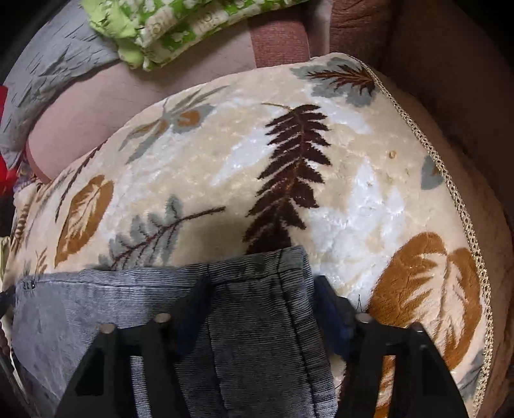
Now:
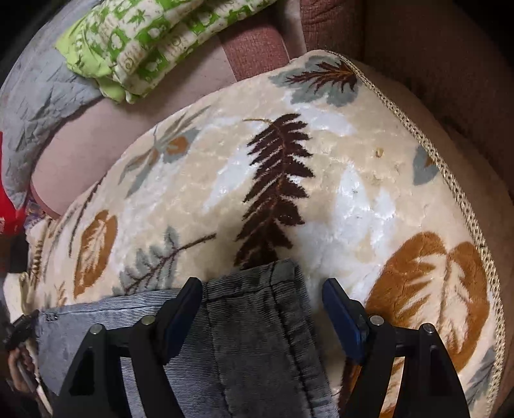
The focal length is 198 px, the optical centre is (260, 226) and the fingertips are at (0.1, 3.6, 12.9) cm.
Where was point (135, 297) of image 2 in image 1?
[125, 274]
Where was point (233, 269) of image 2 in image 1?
[241, 246]
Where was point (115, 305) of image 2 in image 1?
[99, 279]
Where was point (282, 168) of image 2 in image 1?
[300, 153]
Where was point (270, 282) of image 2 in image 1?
[277, 269]
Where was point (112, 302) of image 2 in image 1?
[96, 276]
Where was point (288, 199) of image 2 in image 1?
[305, 182]
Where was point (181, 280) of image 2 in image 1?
[181, 253]
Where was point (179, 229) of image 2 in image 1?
[184, 198]
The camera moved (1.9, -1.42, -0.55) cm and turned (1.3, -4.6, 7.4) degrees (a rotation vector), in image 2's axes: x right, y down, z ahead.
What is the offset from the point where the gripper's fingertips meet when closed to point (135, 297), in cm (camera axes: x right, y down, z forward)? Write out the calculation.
Match in image 1: (125, 274)
Lens distortion: too large to triangulate
Estimated depth ≈ 14.3 cm
Right of the camera ≈ -11.2 cm
Down from the camera ≈ 6.3 cm
Offset = (right, down, depth) - fingertips = (-11.2, 6.3, 14.3) - (0.1, 3.6, 12.9) = (-11.3, 2.7, 1.4) cm
Would the fingertips close on that exact spot? no
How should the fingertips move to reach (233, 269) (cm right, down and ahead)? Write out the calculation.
Match in image 1: (241, 246)
Lens distortion: small
With the camera's turn undone = (241, 246) rotated by (-1.3, 4.6, -7.4) degrees = (260, 252)
Disparity in x = 260 - 233 = 27 px
Pixels from centre = 260 - 260 = 0 px
Depth = (focal length × move right - pixels from centre × move ahead) / disparity = (198 × 1.9 - 0 × (-0.55)) / 27 = (376.2 - 0) / 27 = 376.2 / 27 = 13.9 cm
Right of the camera = (x - centre x) × depth / focal length = (233 - 260) × 13.9 / 198 = -1.9 cm
Down from the camera = (y - centre y) × depth / focal length = (269 - 226) × 13.9 / 198 = 3.0 cm
Offset = (right, down, depth) - fingertips = (-1.9, 3.0, 13.9) - (0.1, 3.6, 12.9) = (-2.0, -0.6, 1.0) cm
Would the fingertips close on that exact spot? maybe
